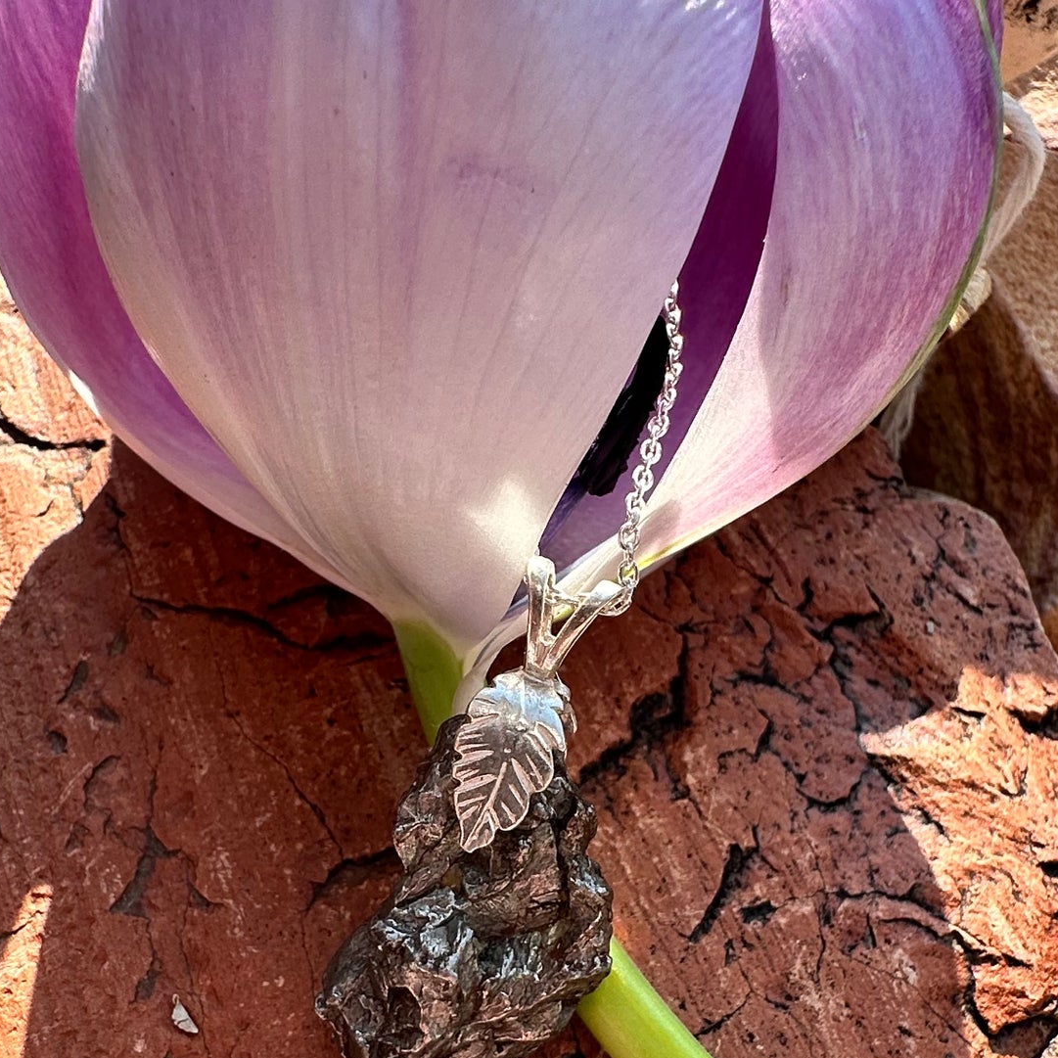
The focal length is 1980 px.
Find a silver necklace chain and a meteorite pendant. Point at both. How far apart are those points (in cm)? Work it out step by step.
Silver necklace chain: pixel (650, 456), depth: about 11.6 cm
Meteorite pendant: pixel (490, 861), depth: about 11.4 cm
Offset across the image: about 2.5 cm
Depth offset = 11.6 - 11.4 = 0.2 cm
Distance = sqrt(offset across the image^2 + depth offset^2) = sqrt(2.5^2 + 0.2^2) = 2.5 cm
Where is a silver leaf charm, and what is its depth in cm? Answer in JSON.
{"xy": [520, 717], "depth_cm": 11.2}
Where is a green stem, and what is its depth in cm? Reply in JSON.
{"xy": [430, 673], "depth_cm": 12.5}
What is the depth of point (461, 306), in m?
0.105
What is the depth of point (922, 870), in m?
0.135
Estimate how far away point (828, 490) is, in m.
0.152
